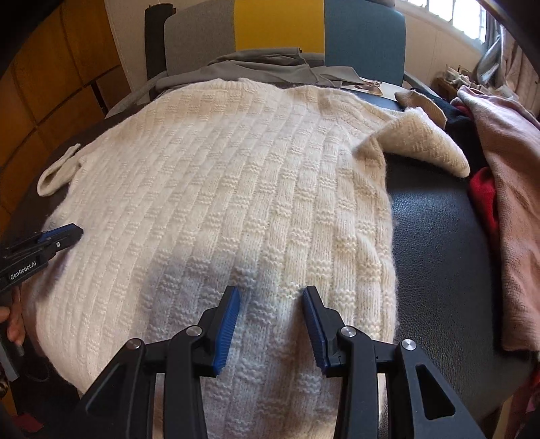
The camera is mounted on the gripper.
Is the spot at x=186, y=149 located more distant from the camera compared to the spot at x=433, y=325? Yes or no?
yes
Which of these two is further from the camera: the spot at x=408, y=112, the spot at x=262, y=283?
Farther: the spot at x=408, y=112
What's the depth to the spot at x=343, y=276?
0.127 m.
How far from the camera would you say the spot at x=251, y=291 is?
Depth: 0.127 m.
